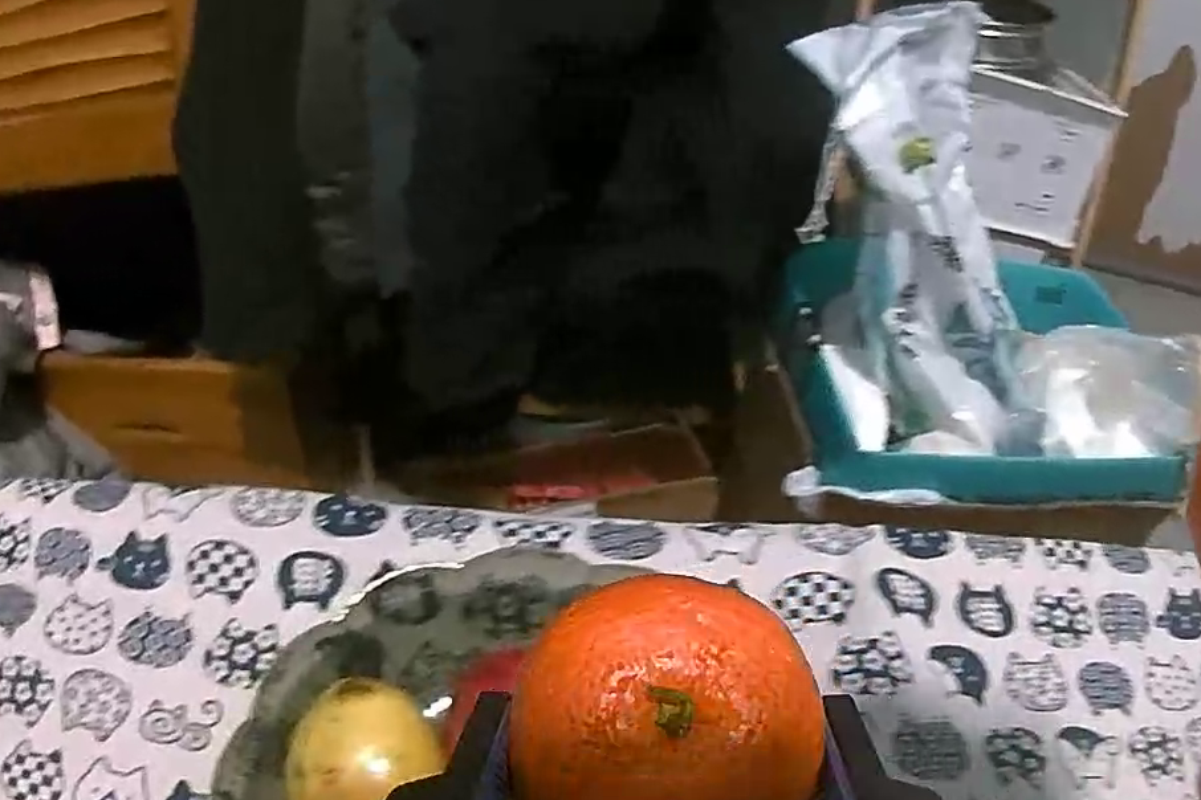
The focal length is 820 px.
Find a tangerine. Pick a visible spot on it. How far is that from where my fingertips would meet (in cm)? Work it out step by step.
Where the fingertips would meet: pixel (656, 715), depth ≈ 13.1 cm
Tangerine: pixel (667, 718), depth ≈ 9.4 cm
Ahead = object depth − fingertip depth = 9.4 − 13.1 = -3.7 cm
Right of the fingertips ≈ 0.1 cm
Down from the fingertips ≈ -0.9 cm
Straight-line distance = √(ahead² + right² + down²) = √((-3.7)² + 0.1² + (-0.9)²) = 3.8 cm
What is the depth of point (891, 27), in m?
0.461
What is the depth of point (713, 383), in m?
0.768
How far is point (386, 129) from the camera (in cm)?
46.4
